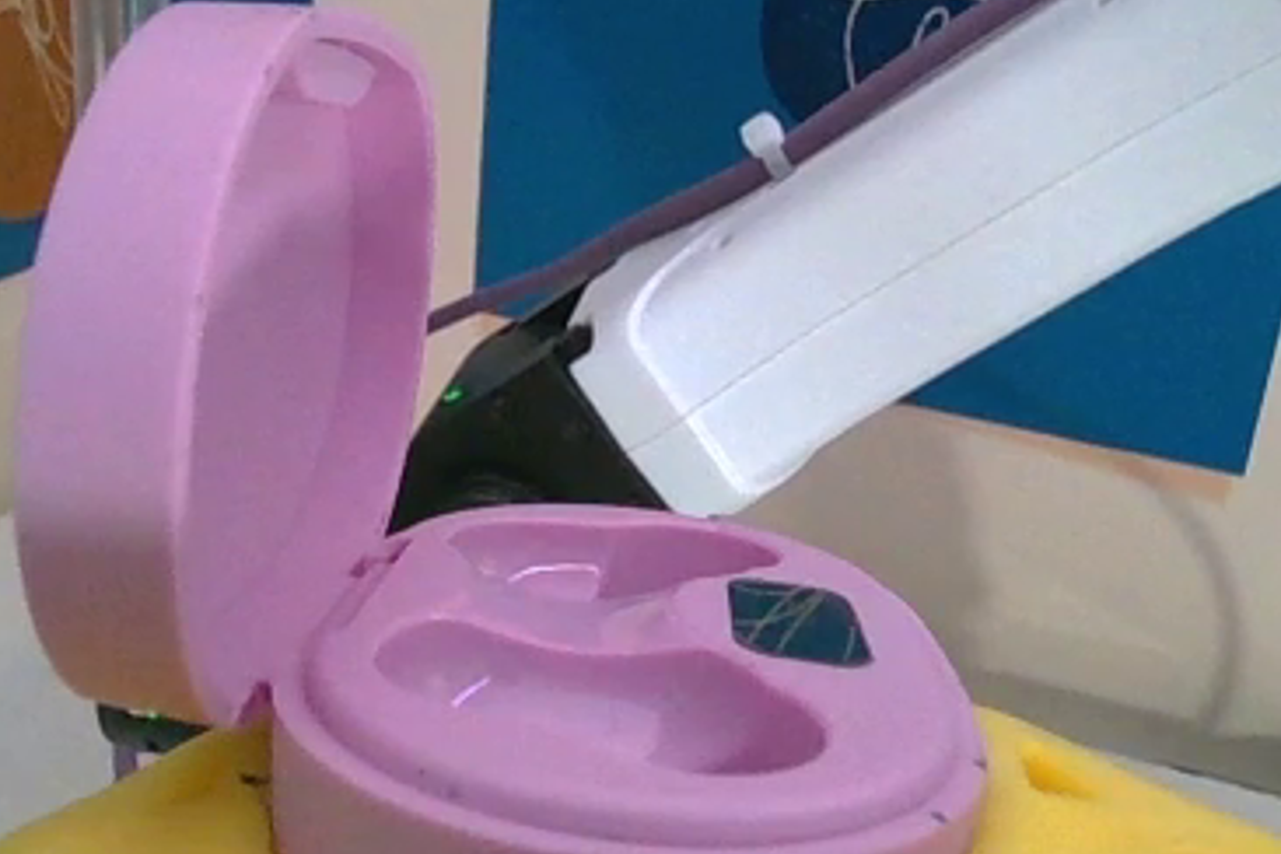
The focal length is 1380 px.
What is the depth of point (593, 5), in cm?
72.4
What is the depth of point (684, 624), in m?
0.08
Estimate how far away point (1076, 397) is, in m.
0.69
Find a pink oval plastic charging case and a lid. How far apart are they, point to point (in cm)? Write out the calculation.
Pink oval plastic charging case: pixel (621, 852), depth ≈ 6.2 cm
Lid: pixel (162, 313), depth ≈ 6.6 cm
Difference across the image ≈ 3.3 cm
Depth difference = 6.6 − 6.2 = 0.4 cm
Straight-line distance = √(difference across the image² + depth difference²) = √(3.3² + 0.4²) = 3.3 cm
